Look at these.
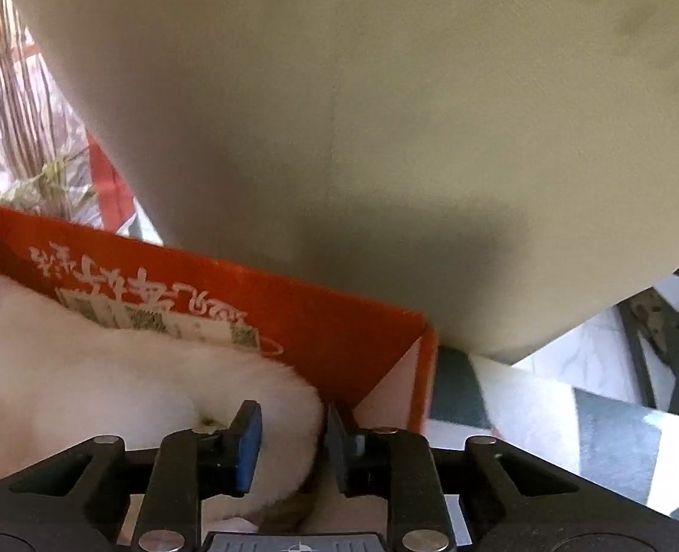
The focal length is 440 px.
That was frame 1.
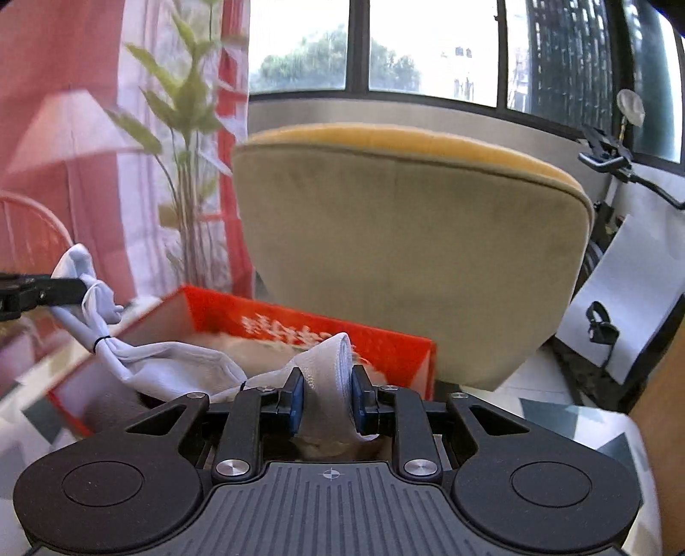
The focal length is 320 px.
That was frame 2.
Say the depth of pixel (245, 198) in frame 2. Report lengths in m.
0.359
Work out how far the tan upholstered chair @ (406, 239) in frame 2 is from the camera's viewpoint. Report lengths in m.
0.292
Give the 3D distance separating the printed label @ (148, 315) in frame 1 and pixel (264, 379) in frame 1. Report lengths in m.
0.063
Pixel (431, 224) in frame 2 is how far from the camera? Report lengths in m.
0.271
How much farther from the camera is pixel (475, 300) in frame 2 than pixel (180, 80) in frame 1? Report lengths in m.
0.155
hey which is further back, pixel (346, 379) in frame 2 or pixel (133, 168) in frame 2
pixel (133, 168) in frame 2
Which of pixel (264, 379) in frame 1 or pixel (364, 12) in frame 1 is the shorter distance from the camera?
pixel (364, 12) in frame 1
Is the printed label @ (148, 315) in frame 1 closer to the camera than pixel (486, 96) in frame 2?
yes
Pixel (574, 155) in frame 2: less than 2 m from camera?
yes
